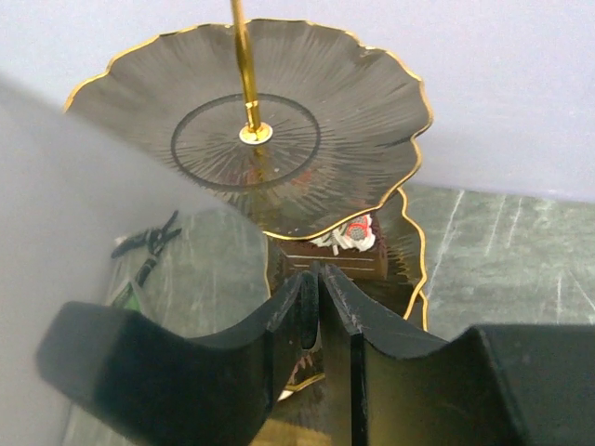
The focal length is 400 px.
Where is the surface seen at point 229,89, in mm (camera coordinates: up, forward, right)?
(76, 228, -39)

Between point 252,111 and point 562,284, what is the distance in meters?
0.364

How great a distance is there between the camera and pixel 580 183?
451 millimetres

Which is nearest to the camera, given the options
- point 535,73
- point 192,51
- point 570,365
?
point 570,365

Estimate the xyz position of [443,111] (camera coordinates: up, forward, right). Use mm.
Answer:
(114, 419, 150)

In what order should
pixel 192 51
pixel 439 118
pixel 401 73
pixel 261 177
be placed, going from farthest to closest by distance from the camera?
pixel 439 118
pixel 192 51
pixel 401 73
pixel 261 177

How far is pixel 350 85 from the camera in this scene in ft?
0.710

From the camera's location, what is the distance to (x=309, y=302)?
122 millimetres

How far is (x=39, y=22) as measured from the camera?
1.390 ft

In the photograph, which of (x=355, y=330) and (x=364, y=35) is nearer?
(x=355, y=330)

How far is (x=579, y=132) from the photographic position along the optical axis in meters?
0.406

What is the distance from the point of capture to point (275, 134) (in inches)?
8.13

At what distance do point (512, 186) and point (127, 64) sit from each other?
0.426 m

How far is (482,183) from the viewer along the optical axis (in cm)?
47.4

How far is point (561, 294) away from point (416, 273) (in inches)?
8.83

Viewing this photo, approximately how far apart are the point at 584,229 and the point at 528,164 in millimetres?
88

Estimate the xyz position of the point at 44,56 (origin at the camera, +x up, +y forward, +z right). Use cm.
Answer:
(19.6, 45.6, -29.7)

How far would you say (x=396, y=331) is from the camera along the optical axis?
8.0cm

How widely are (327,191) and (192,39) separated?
136 millimetres

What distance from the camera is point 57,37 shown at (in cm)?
43.3

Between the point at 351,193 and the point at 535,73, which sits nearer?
the point at 351,193

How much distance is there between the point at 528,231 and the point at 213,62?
375 mm

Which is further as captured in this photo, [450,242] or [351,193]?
[450,242]
